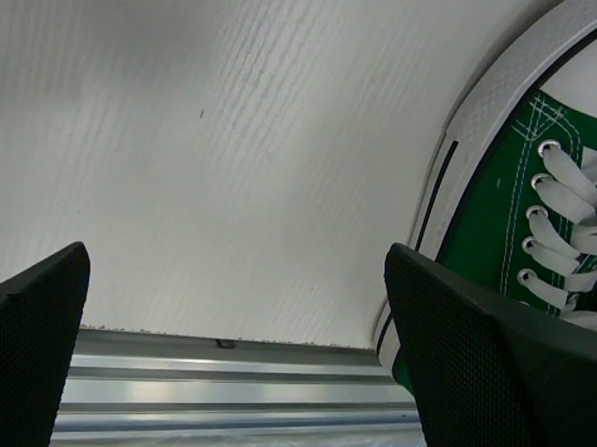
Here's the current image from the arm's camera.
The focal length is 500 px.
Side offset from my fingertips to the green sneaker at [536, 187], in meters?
0.140 meters right or so.
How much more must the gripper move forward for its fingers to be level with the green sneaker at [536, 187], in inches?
The green sneaker at [536, 187]: 2.7 inches.
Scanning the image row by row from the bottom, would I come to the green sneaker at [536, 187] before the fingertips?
No.
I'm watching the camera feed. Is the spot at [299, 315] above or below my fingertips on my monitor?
The spot at [299, 315] appears below the fingertips in the 2D image.
